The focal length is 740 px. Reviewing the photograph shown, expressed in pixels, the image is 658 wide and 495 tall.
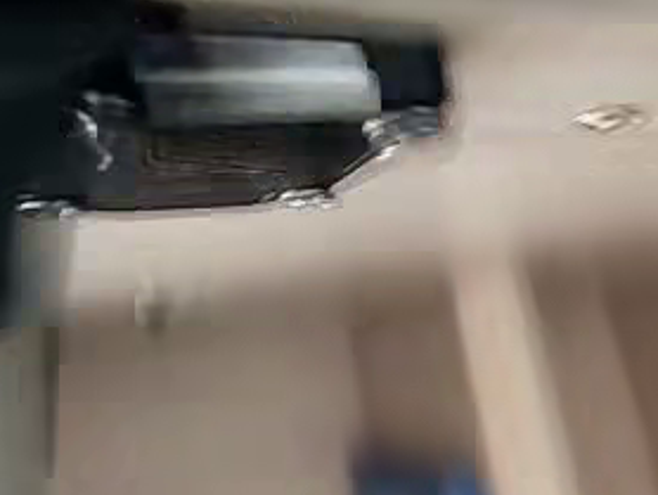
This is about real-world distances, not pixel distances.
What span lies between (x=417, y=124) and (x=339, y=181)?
0.011 meters

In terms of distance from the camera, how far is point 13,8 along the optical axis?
4.7cm

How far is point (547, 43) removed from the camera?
0.272 ft

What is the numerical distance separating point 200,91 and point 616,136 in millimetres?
92

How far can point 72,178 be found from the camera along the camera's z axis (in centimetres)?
6.0

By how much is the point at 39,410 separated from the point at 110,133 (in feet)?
0.104

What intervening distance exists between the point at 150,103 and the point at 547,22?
4.1 centimetres

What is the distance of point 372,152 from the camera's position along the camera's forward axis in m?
0.084

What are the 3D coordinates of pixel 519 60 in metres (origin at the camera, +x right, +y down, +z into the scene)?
(0.022, -0.022, 0.089)

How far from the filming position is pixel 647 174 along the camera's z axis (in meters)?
0.178

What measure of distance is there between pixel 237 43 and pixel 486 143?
0.251 ft

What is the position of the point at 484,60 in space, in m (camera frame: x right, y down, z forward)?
(0.018, -0.022, 0.088)

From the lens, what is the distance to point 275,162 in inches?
3.08

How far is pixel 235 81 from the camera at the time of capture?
0.219ft

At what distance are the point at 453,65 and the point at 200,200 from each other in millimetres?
32

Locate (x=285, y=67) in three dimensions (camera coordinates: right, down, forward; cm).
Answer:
(-0.4, -1.7, 6.9)

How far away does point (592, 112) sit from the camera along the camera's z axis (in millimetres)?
113

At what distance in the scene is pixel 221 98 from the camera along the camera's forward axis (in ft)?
0.215
